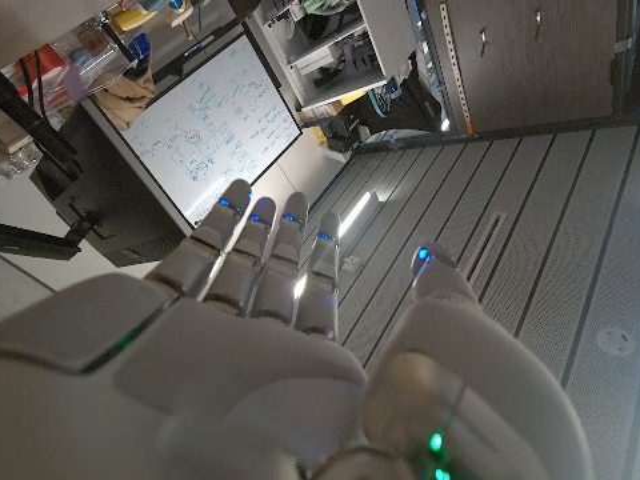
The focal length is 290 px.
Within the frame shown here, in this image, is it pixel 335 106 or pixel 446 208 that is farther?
pixel 335 106

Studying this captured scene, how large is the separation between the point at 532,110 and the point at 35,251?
8.697ft

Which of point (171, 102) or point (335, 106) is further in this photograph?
point (335, 106)

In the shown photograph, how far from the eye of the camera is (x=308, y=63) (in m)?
2.370

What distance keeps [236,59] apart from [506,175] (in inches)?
78.77

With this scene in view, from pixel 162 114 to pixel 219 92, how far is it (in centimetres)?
40.6

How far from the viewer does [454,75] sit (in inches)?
85.03

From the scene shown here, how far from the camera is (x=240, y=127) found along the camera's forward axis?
2.197 meters

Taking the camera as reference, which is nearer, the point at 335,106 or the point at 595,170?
the point at 595,170

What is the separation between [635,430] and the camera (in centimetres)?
94.5

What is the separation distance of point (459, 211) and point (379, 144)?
1.300 m

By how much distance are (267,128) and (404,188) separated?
1190 millimetres

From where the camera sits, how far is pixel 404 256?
6.429 ft

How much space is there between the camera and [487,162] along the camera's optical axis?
2.165m

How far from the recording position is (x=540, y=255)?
1.501m

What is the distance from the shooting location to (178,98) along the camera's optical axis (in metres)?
1.928

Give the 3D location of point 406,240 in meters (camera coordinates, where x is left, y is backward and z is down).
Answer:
(-0.603, -2.044, 0.007)

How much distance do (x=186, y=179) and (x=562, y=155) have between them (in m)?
2.459

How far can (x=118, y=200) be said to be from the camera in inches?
29.06

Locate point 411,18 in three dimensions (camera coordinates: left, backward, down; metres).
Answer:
(-0.629, -2.045, -1.403)

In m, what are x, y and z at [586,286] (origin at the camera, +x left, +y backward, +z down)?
(-1.202, -1.299, 0.193)
